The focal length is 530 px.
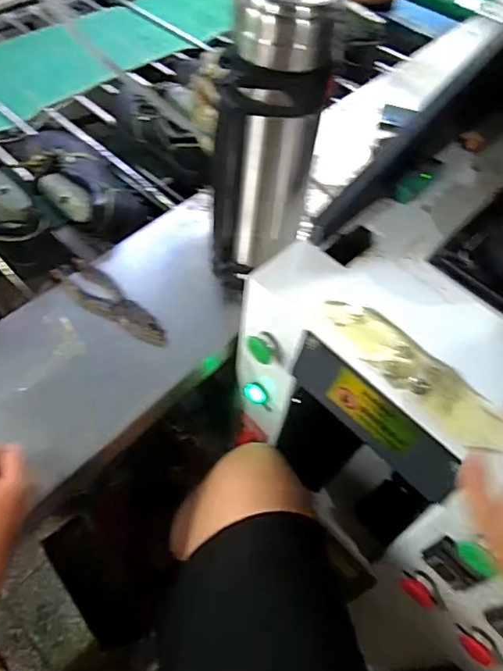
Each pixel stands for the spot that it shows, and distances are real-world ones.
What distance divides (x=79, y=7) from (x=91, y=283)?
108.7 cm

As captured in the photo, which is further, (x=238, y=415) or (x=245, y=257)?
(x=238, y=415)

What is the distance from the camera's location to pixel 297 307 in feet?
1.936

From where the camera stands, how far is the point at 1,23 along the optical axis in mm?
1291

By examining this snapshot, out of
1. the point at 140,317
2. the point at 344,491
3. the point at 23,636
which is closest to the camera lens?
the point at 140,317

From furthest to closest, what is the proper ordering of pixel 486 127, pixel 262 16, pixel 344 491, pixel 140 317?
pixel 344 491
pixel 486 127
pixel 140 317
pixel 262 16

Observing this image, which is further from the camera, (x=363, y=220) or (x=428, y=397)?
(x=363, y=220)

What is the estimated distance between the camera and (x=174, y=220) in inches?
33.90

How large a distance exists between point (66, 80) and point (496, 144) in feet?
3.110

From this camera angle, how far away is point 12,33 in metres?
1.291

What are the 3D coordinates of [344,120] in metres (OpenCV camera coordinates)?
(0.192, -0.446, 1.060)

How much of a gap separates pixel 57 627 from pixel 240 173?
108.9 cm

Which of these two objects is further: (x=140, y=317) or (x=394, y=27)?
(x=394, y=27)

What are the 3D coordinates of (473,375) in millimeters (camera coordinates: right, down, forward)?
(234, 39, 578)

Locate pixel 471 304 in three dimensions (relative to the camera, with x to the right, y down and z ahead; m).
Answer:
(0.245, -0.038, 0.603)

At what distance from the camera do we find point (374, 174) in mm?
652

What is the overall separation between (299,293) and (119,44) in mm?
1049

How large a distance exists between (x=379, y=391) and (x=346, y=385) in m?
0.043

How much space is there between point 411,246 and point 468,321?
0.116 metres

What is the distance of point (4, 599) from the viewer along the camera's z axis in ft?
3.965

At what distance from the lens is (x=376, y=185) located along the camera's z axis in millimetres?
675

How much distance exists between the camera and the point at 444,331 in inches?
23.51

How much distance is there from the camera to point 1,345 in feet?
2.266
